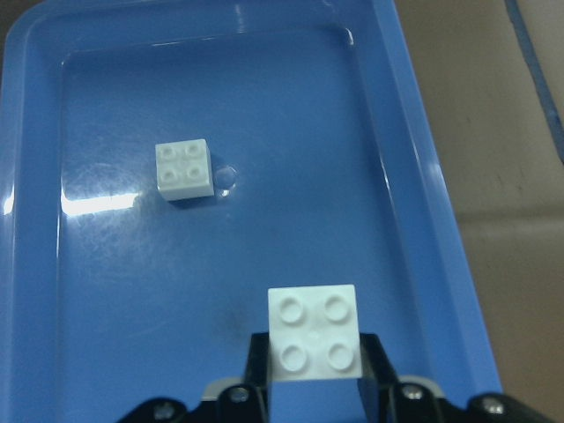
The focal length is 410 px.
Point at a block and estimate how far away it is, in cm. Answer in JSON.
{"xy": [312, 319], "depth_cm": 14.4}
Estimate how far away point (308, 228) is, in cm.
26.2
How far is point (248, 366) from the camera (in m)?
0.13
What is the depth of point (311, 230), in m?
0.26
